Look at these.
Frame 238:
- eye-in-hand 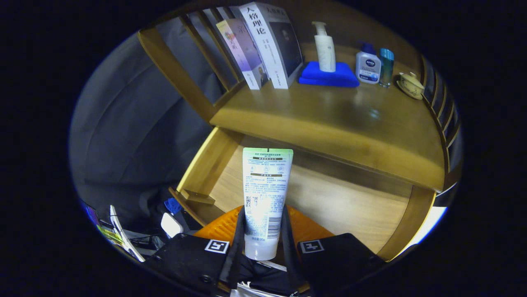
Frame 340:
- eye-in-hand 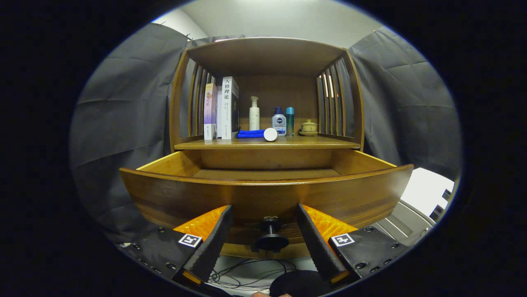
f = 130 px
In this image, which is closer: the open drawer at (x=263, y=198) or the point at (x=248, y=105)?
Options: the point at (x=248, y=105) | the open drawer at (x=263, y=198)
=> the open drawer at (x=263, y=198)
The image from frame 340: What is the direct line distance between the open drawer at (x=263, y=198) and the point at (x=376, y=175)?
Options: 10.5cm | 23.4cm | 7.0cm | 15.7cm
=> 15.7cm
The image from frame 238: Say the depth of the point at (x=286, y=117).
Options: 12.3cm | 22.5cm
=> 22.5cm
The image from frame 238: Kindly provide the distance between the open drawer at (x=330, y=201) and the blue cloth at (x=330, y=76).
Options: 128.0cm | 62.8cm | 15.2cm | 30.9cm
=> 30.9cm
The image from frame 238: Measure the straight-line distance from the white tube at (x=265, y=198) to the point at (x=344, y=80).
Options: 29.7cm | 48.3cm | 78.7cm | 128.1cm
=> 29.7cm
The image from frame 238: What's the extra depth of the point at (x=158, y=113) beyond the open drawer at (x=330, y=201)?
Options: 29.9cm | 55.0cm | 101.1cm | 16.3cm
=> 29.9cm
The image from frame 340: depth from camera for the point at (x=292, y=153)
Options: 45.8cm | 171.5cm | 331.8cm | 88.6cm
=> 45.8cm
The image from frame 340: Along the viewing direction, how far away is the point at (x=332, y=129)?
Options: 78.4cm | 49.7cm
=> 49.7cm
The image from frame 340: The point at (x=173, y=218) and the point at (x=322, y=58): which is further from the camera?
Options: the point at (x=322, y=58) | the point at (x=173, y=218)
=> the point at (x=322, y=58)
